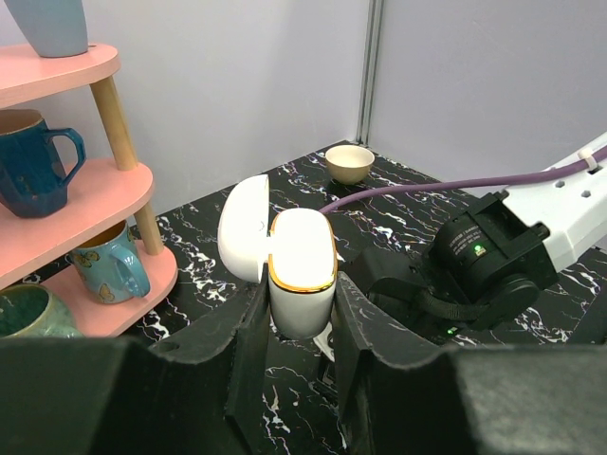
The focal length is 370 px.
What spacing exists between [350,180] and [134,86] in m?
0.48

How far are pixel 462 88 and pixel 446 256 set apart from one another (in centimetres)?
68.8

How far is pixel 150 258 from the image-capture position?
639 millimetres

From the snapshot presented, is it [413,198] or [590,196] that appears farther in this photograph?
[413,198]

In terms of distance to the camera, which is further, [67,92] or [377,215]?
[377,215]

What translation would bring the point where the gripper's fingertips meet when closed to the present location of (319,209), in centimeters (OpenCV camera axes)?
(3.3, -6.8, 66.2)

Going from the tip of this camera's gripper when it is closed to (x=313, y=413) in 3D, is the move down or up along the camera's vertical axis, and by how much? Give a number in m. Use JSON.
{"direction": "down", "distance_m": 0.210}

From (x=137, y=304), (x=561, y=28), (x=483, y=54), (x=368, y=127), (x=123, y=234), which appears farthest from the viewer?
(x=368, y=127)

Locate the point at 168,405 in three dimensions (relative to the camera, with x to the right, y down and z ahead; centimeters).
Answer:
(-1.6, 2.1, 4.4)

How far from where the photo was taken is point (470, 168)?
2.974ft

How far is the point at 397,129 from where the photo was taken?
1.02 meters

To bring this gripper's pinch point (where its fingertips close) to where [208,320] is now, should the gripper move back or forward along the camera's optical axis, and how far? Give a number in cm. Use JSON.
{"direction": "back", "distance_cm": 5.8}

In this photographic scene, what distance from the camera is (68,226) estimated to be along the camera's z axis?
0.44 m

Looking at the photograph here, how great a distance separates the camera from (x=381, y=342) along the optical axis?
7.7cm

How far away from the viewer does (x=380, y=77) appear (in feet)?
3.27

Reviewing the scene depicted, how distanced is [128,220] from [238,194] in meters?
0.70

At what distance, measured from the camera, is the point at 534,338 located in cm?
54.8

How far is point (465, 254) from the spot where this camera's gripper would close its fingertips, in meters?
0.18

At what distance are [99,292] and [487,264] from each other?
51.6 centimetres

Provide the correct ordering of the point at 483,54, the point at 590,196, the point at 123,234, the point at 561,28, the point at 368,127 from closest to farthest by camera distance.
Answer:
the point at 590,196 → the point at 123,234 → the point at 561,28 → the point at 483,54 → the point at 368,127

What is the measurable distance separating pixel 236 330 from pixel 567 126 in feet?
2.83

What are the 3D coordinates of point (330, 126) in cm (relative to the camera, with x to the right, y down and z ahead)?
(7.1, -29.1, 102.9)

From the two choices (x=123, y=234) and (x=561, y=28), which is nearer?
(x=123, y=234)

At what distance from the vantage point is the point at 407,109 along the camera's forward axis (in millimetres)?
975

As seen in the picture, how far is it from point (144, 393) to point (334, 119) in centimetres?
104.4

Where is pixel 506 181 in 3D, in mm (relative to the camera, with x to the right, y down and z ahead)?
(164, -40, 298)

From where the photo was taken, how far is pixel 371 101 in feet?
3.45
